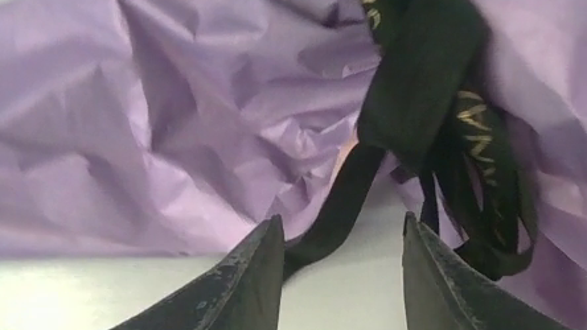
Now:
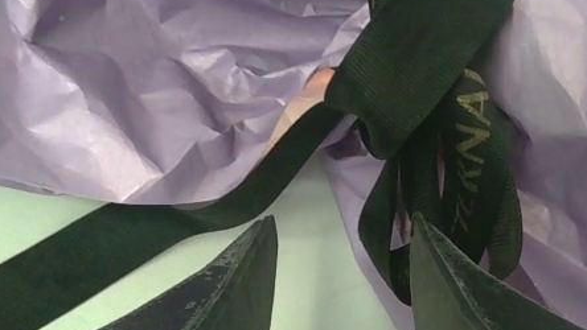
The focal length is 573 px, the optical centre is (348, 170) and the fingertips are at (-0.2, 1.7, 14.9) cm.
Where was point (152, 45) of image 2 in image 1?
[237, 129]
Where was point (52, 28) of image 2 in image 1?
[163, 136]
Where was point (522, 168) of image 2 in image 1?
[542, 155]
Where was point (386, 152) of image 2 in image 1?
[420, 169]
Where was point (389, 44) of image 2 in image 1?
[391, 88]
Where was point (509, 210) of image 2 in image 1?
[526, 196]
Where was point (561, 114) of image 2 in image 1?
[552, 106]
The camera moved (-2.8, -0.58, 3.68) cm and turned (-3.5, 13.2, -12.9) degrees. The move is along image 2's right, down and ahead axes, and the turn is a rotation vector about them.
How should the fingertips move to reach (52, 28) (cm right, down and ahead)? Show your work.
Match in image 1: (163, 136)
Lens distortion: small, but there's too little parallax to triangulate reliably
Depth by eye ≈ 15.7 cm
Right of the camera = (x − centre x) × depth / focal length = (52 − 348) × 15.7 / 573 = -8.1 cm
Down from the camera = (y − centre y) × depth / focal length = (28 − 170) × 15.7 / 573 = -3.9 cm
Offset = (right, down, depth) − fingertips = (-8.1, -3.9, 15.7) − (-0.2, 1.7, 14.9) = (-7.9, -5.6, 0.8) cm
Between the fingers? no
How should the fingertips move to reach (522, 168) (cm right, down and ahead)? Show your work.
Match in image 1: (542, 155)
Lens distortion: small
Without the rotation = (542, 155) rotated by (3.5, -13.2, 12.9) degrees = (407, 149)
Shift in x = 407 − 522 = -115 px
Pixels from centre = 407 − 348 = 59 px
Depth = (focal length × move right − pixels from centre × move ahead) / shift = (573 × (-2.8) − 59 × 3.68) / (-115) = (-1604.4 − 217.12) / (-115) = -1821.52 / (-115) = 15.8 cm
Right of the camera = (x − centre x) × depth / focal length = (522 − 348) × 15.8 / 573 = 4.8 cm
Down from the camera = (y − centre y) × depth / focal length = (168 − 170) × 15.8 / 573 = -0.1 cm
Offset = (right, down, depth) − fingertips = (4.8, -0.1, 15.8) − (-0.2, 1.7, 14.9) = (5.0, -1.8, 0.9) cm
Between the fingers? no
